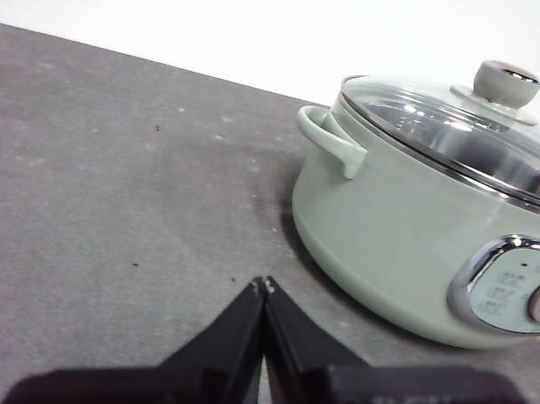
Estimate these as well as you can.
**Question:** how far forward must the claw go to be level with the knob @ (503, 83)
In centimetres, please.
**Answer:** That'd be 19.5 cm.

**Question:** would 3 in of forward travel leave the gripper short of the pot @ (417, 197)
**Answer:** yes

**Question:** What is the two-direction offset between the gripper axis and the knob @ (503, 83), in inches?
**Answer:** The in-plane displacement from the gripper axis to the knob @ (503, 83) amounts to 6.9 in to the right and 2.1 in up.

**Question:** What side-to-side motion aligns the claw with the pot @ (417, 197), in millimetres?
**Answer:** For the pot @ (417, 197): 99 mm to the right.

